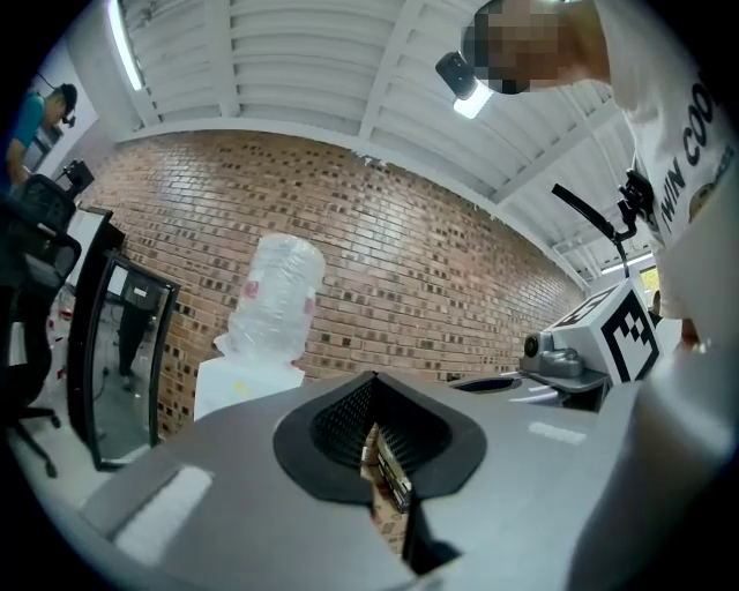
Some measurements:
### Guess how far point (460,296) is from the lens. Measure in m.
around 1.123 m

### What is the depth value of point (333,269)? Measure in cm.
around 91.6 cm

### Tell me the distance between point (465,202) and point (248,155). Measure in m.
around 1.859 m

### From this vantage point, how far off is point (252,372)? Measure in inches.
around 15.6 in

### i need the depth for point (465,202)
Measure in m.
around 1.417 m

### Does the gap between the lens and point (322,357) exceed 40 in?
no

